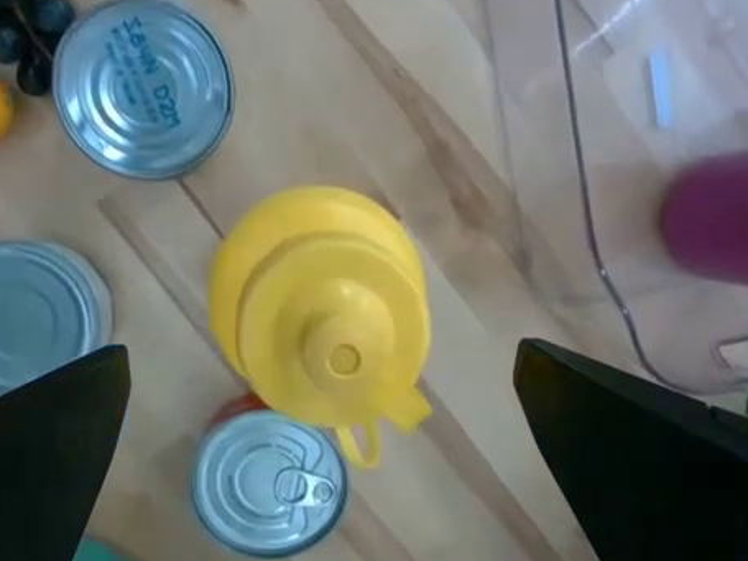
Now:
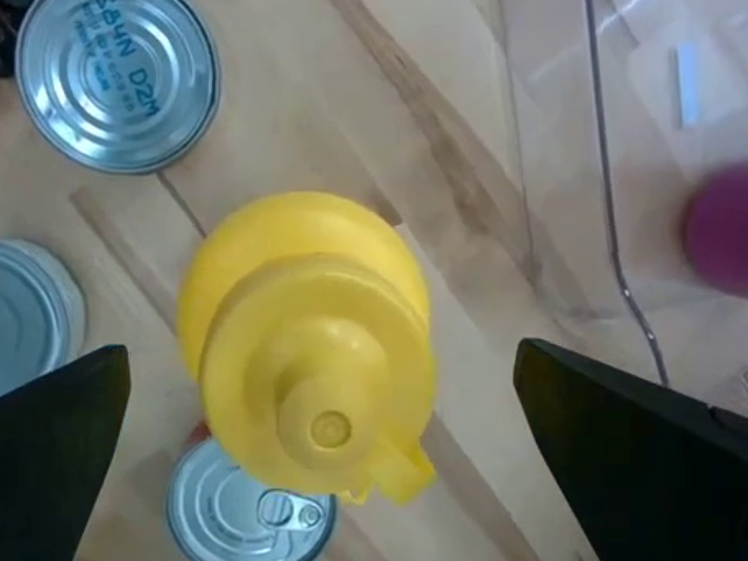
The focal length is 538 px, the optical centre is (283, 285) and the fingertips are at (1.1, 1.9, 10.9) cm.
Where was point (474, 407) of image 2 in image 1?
[472, 388]
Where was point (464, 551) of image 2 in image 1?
[469, 526]
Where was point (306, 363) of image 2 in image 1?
[323, 312]
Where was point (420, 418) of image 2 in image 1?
[416, 361]
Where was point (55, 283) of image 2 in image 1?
[87, 281]
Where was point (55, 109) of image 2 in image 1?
[87, 122]
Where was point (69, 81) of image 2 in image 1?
[100, 97]
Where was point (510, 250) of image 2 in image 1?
[502, 244]
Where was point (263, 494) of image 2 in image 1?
[280, 472]
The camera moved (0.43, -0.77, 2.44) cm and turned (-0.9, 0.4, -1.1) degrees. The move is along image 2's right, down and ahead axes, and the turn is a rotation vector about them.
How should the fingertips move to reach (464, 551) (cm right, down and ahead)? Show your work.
Same point in image 1: (469, 526)
Lens distortion: small
With the camera's turn undone = (469, 526) rotated by (0.9, -0.4, 1.1) degrees = (459, 519)
Disparity in y = 519 − 551 = -32 px
Pixels from centre = 519 − 285 = 234 px
Depth = (focal length × move down − pixels from centre × move ahead) / disparity = (538 × (-0.77) − 234 × 2.44) / (-32) = (-414.26 − 570.96) / (-32) = -985.22 / (-32) = 30.8 cm
Right of the camera ≈ 10.5 cm
Down from the camera ≈ 15.4 cm
Offset = (right, down, depth) − fingertips = (10.5, 15.4, 30.8) − (1.1, 1.9, 10.9) = (9.4, 13.5, 19.9) cm
Would the fingertips close on that exact spot? no
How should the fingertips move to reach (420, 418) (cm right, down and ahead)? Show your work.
Same point in image 1: (416, 361)
Lens distortion: small
With the camera's turn undone = (416, 361) rotated by (0.9, -0.4, 1.1) degrees = (410, 355)
Disparity in y = 355 − 418 = -63 px
Pixels from centre = 355 − 285 = 70 px
Depth = (focal length × move down − pixels from centre × move ahead) / disparity = (538 × (-0.77) − 70 × 2.44) / (-63) = (-414.26 − 170.8) / (-63) = -585.06 / (-63) = 9.3 cm
Right of the camera = (x − centre x) × depth / focal length = (420 − 283) × 9.3 / 538 = 2.4 cm
Down from the camera = (y − centre y) × depth / focal length = (418 − 285) × 9.3 / 538 = 2.3 cm
Offset = (right, down, depth) − fingertips = (2.4, 2.3, 9.3) − (1.1, 1.9, 10.9) = (1.3, 0.4, -1.6) cm
Would the fingertips close on that exact spot? yes
